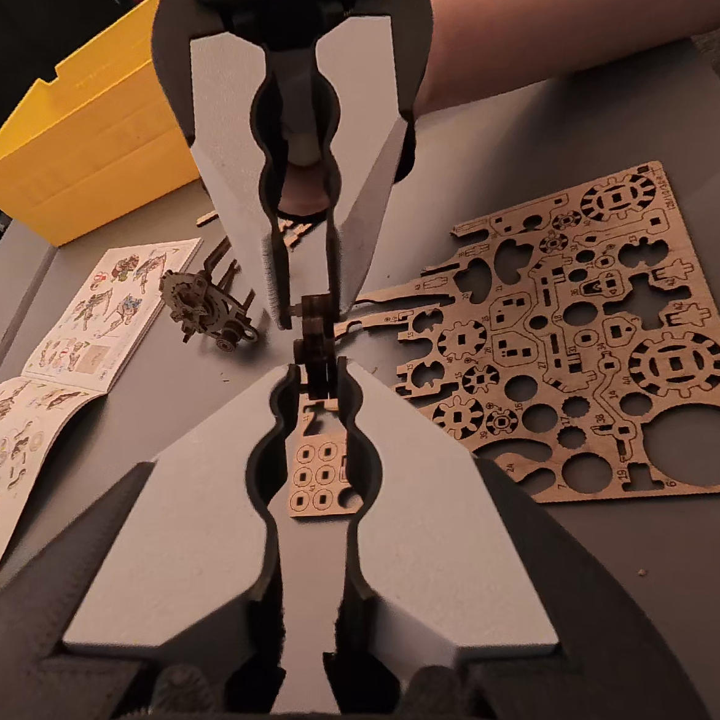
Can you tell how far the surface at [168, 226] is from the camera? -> 467 millimeters
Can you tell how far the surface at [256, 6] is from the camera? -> 177 millimeters
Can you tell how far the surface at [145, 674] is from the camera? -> 56 millimeters
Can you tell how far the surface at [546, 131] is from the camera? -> 315 millimeters
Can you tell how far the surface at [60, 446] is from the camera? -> 338 millimeters
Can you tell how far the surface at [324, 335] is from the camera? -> 142 millimeters
